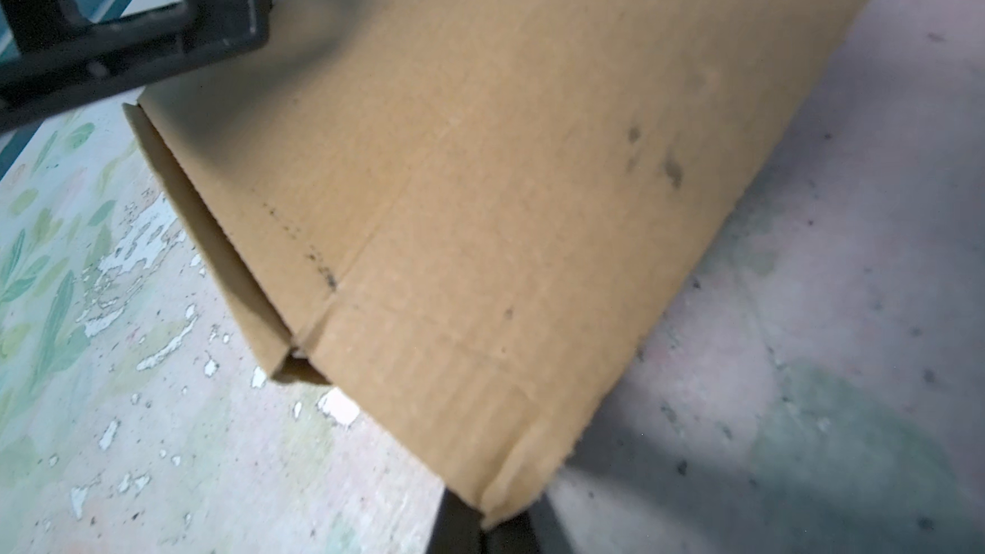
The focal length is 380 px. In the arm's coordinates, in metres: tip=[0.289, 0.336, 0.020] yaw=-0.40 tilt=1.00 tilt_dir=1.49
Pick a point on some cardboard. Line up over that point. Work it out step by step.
Cardboard: pixel (454, 182)
Spot straight below the gripper: (485, 449)
Gap right in the image ≈ 0.016 m (measured parallel to the ground, though from here the point appears left of the landing spot)
Gap up in the image ≈ 0.045 m
Image right, in the arm's axes = (cos(yaw), sin(yaw)) = (cos(-0.40), sin(-0.40)) = (0.921, -0.389)
Image up, in the arm's axes = (-sin(yaw), cos(yaw)) = (0.389, 0.921)
Move = gap right * image right + gap up * image up = 0.016 * (0.921, -0.389) + 0.045 * (0.389, 0.921) = (0.032, 0.035) m
Goal = tip + move = (0.289, 0.336) + (0.032, 0.035) = (0.321, 0.371) m
Length of the move = sqrt(0.032^2 + 0.035^2) = 0.047 m
Lined up to begin with (within 0.02 m)? 0.047 >= 0.02, so no
